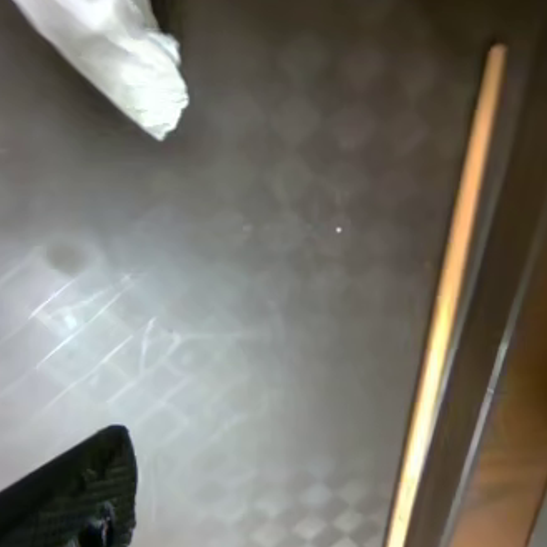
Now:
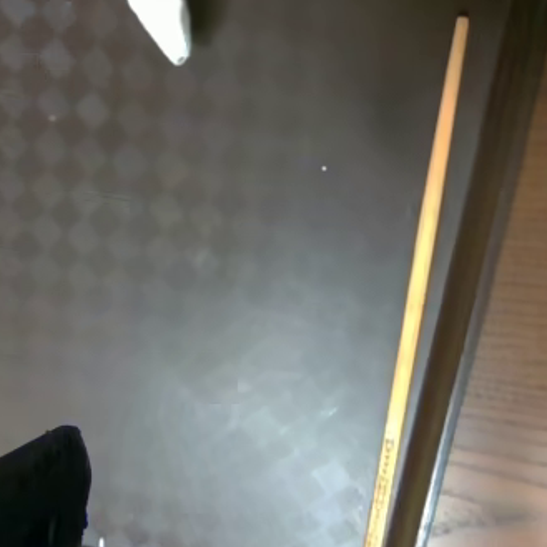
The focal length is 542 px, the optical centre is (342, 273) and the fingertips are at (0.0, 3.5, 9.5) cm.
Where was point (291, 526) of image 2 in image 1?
out of view
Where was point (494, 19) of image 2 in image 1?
[528, 45]
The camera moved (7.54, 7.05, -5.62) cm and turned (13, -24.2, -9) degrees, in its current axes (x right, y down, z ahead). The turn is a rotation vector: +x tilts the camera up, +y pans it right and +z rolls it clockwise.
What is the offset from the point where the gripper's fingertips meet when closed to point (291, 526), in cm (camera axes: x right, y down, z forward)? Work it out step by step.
Same point in image 1: out of view, so can't triangulate
Depth by eye ≈ 24.7 cm
Right of the camera = (x - centre x) * depth / focal length = (291 - 342) * 24.7 / 542 = -2.3 cm
Down from the camera = (y - centre y) * depth / focal length = (526 - 273) * 24.7 / 542 = 11.5 cm
Offset = (right, down, depth) - fingertips = (-2.3, 11.5, 24.7) - (0.0, 3.5, 9.5) = (-2.3, 8.0, 15.2) cm
Would the fingertips close on that exact spot? no
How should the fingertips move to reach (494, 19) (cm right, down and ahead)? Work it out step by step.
Same point in image 1: (528, 45)
Lens distortion: small
Corrected for the turn = (528, 45) rotated by (-13, 24.2, 9) degrees = (857, 194)
Shift in x = 857 - 494 = 363 px
Pixels from centre = 857 - 342 = 515 px
Depth = (focal length * move right - pixels from centre * move ahead) / shift = (542 * 7.54 - 515 * (-5.62)) / 363 = (4086.68 - (-2894.3)) / 363 = 6980.98 / 363 = 19.2 cm
Right of the camera = (x - centre x) * depth / focal length = (494 - 342) * 19.2 / 542 = 5.4 cm
Down from the camera = (y - centre y) * depth / focal length = (19 - 273) * 19.2 / 542 = -9.0 cm
Offset = (right, down, depth) - fingertips = (5.4, -9.0, 19.2) - (0.0, 3.5, 9.5) = (5.4, -12.5, 9.7) cm
Would the fingertips close on that exact spot? no
